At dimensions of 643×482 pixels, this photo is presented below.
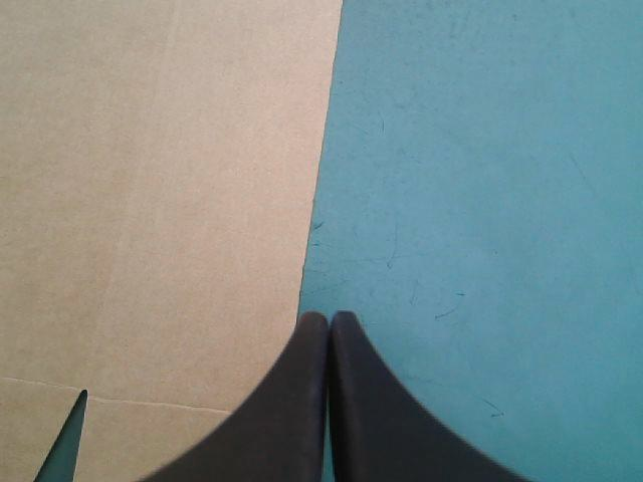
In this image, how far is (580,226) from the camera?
29.1 centimetres

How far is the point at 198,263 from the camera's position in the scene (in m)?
0.27

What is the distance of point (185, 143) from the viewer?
0.942ft

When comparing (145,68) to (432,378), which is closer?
(432,378)

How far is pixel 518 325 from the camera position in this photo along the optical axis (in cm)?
27.6

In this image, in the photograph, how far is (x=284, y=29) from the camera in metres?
0.31

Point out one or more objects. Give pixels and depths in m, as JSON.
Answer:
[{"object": "board", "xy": [152, 201], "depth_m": 0.278}]

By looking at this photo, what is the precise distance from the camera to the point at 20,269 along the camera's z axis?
0.27 meters

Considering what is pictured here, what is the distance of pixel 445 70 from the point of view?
307mm

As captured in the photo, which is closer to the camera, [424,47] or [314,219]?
[314,219]

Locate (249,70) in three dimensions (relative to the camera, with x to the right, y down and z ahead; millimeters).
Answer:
(-43, -88, 299)

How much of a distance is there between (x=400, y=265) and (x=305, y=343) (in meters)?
0.19

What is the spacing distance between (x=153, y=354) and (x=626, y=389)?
0.837 ft

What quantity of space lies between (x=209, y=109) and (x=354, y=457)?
0.26 metres

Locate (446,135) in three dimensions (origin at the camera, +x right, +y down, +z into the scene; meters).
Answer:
(0.076, -0.050, 0.298)

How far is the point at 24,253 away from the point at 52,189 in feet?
0.12

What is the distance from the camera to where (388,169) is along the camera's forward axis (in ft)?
0.96
